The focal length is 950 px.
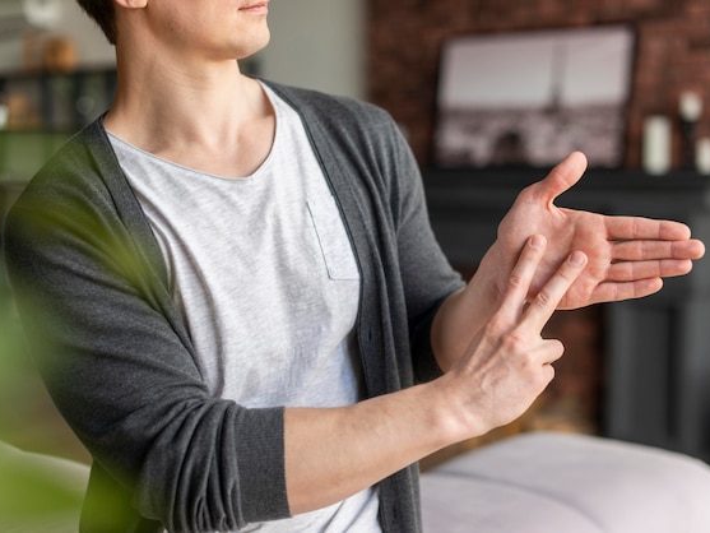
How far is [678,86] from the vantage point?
398 centimetres

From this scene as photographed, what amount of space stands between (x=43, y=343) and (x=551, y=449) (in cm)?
165

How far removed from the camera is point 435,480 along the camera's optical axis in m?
2.12

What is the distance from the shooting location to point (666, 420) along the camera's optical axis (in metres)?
3.92

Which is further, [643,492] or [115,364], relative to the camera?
[643,492]

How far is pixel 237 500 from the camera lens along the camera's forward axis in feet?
2.90

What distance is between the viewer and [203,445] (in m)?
0.88

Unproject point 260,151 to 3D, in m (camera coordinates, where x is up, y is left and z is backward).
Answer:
(0.13, 0.11, -1.11)

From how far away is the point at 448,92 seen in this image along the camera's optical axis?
465 cm

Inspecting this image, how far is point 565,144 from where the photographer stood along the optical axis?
166 inches

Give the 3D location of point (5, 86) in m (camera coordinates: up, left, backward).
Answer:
(1.31, 2.54, -6.97)

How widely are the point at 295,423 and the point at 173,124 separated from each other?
382mm

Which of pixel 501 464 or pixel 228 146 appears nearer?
pixel 228 146

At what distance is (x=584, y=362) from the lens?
4.30 meters

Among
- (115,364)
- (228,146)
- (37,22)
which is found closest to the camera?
(115,364)

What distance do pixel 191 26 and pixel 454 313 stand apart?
44 cm

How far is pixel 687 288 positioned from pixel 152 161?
3.12 metres

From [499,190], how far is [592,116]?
0.51m

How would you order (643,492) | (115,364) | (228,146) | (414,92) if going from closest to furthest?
1. (115,364)
2. (228,146)
3. (643,492)
4. (414,92)

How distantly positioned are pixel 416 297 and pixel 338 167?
0.68 ft

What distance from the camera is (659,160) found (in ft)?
12.8

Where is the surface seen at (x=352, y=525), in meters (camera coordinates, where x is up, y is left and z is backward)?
(-0.30, 0.00, -1.11)

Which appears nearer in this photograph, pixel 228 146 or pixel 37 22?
pixel 228 146
